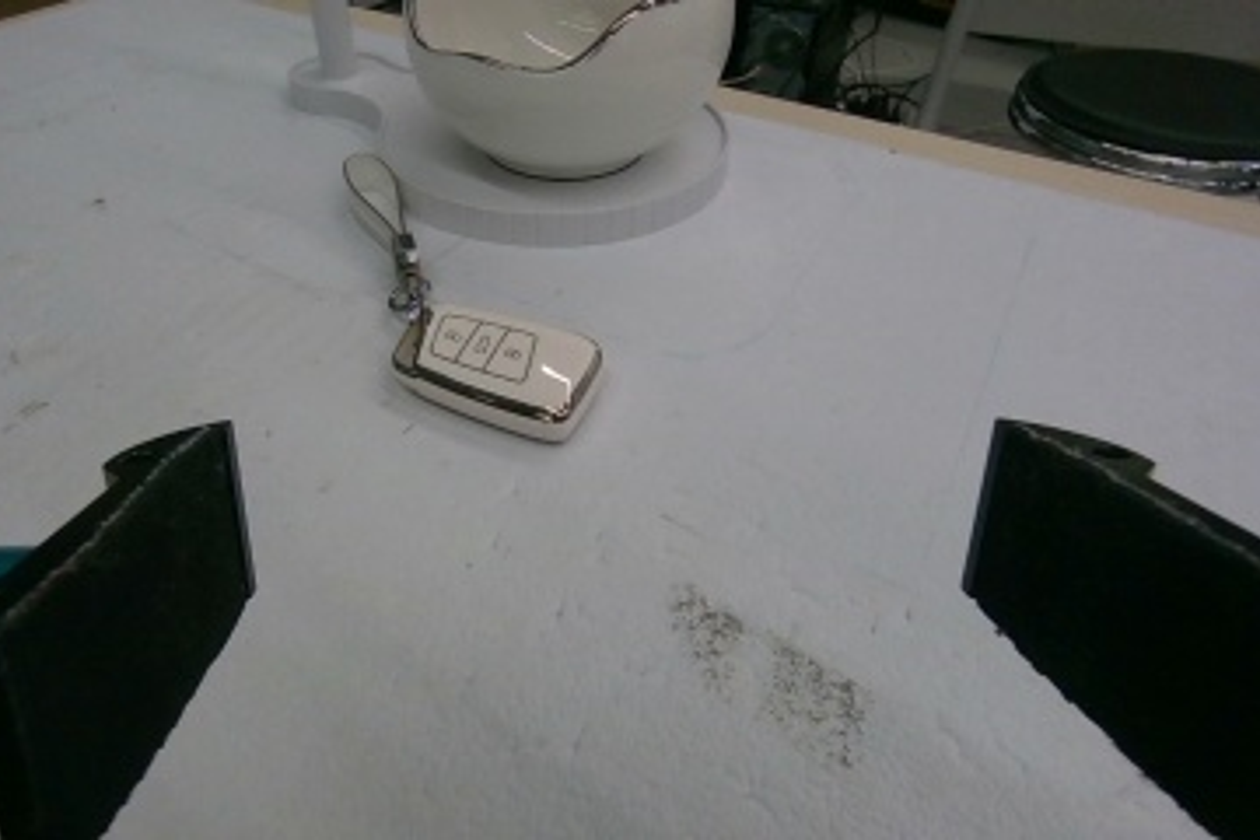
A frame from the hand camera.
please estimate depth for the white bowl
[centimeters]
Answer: 27.0
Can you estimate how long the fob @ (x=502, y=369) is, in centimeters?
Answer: 6.5
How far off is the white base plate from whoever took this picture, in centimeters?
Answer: 31.5
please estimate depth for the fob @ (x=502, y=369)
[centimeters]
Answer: 23.3
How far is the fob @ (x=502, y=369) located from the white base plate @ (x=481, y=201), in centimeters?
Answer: 11.2
